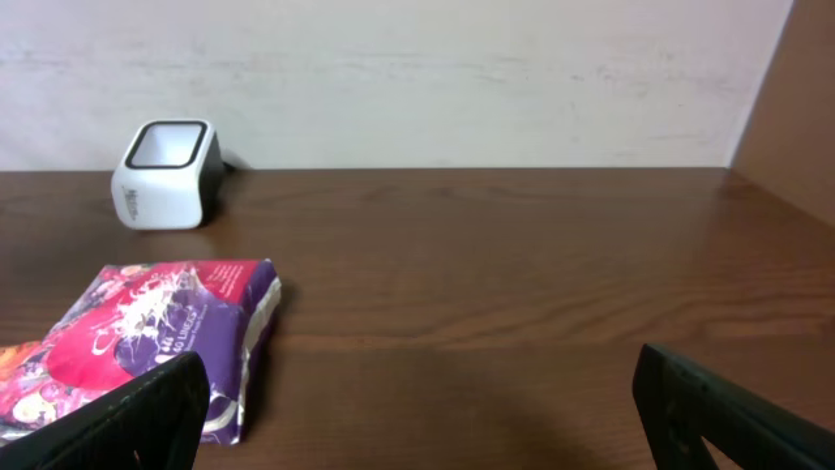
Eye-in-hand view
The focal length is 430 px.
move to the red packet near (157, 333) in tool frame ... left 14.8 cm, down 8.2 cm, forward 12.3 cm
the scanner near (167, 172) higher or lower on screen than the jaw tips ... higher
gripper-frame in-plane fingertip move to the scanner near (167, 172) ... left 25.3 cm, down 5.1 cm
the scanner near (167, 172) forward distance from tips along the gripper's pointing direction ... 34.1 cm
